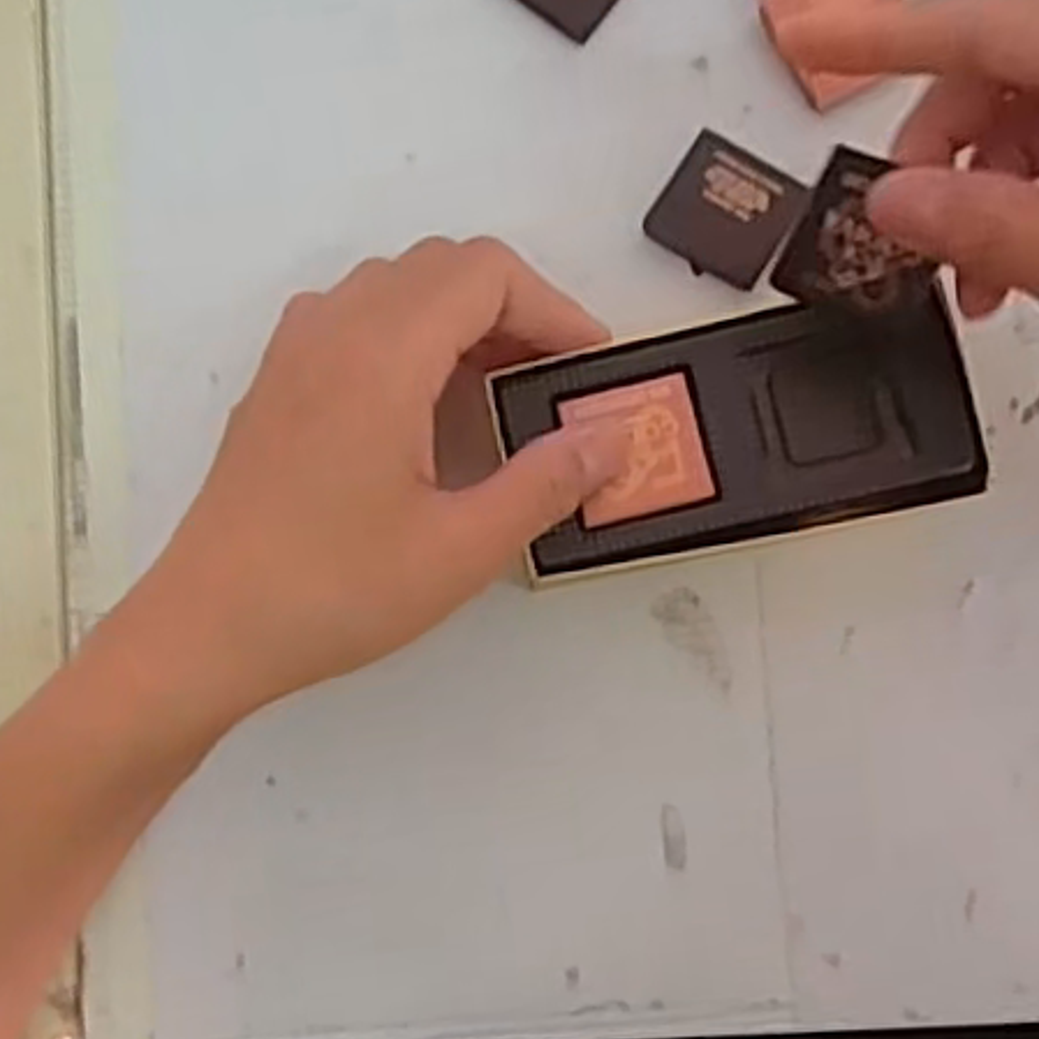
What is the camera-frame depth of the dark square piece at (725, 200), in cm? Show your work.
Edge pixels: (668, 179), (783, 247)
Real span across the view ~ 3.7 cm
Apparent span = sqrt((783 - 668)**2 + (247 - 179)**2) = 134 px
Focal length ~ 1310 px
Distance = focal length * real span / apparent span = 1310 * 3.7 / 134 = 36.2 cm
